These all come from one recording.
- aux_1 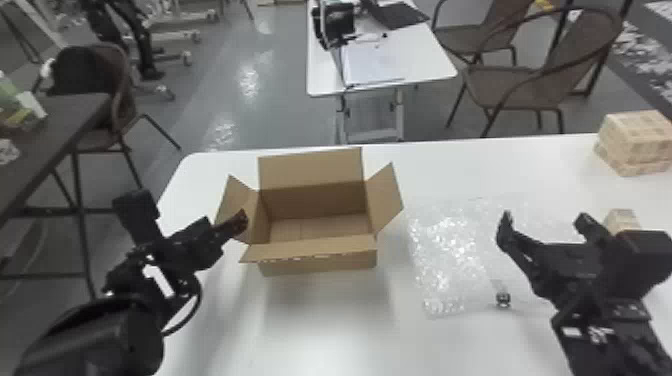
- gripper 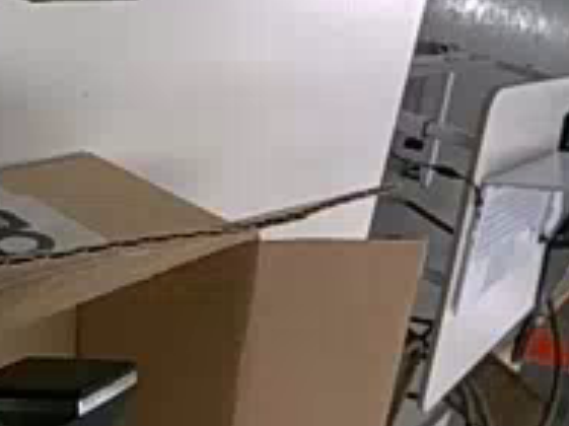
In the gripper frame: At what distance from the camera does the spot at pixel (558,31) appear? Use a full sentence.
The spot at pixel (558,31) is at a depth of 3.128m.

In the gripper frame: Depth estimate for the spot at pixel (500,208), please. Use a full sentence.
The distance between the lens and the spot at pixel (500,208) is 1.091m.

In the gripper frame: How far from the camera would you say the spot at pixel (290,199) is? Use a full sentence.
From where the picture was taken, the spot at pixel (290,199) is about 0.467m away.

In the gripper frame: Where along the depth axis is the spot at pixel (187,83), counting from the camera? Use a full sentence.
The distance between the lens and the spot at pixel (187,83) is 0.363m.

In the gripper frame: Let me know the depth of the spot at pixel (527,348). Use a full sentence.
Looking through the camera, the spot at pixel (527,348) is about 4.692m away.

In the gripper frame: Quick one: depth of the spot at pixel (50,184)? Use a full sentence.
From the lens, the spot at pixel (50,184) is about 0.307m away.

